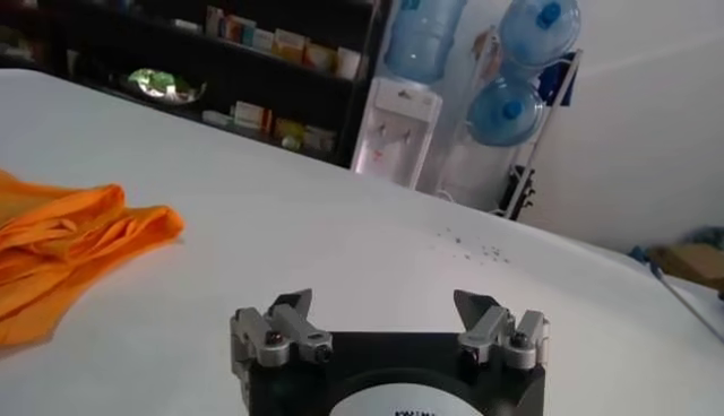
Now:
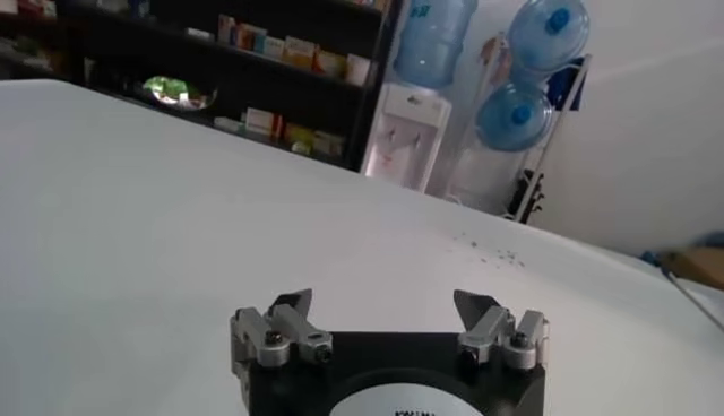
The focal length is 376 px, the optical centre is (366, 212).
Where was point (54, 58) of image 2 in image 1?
[37, 49]
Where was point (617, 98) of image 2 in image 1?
[608, 94]
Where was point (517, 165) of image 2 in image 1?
[508, 160]
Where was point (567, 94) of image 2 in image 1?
[558, 89]
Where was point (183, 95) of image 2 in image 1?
[171, 88]
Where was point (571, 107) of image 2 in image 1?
[562, 103]
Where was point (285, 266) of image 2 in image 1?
[262, 265]
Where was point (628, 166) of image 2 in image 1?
[618, 162]
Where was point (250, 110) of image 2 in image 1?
[239, 103]
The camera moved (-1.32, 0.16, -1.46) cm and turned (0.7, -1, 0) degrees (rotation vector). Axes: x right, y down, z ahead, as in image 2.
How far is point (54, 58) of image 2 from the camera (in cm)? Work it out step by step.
Match in image 1: (37, 49)
Lens distortion: small
Corrected for the turn = (37, 49) rotated by (-0.7, 1, 0) degrees = (50, 57)
Shift in x = 50 − 54 = -4 px, too small to triangulate
Estimated depth ≈ 203.4 cm
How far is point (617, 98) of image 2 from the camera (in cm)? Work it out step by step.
Match in image 1: (608, 94)
Lens distortion: small
Corrected for the turn = (608, 94) rotated by (-0.7, 1, 0) degrees = (616, 98)
Shift in x = 616 − 617 = -1 px, too small to triangulate
Estimated depth ≈ 167.3 cm
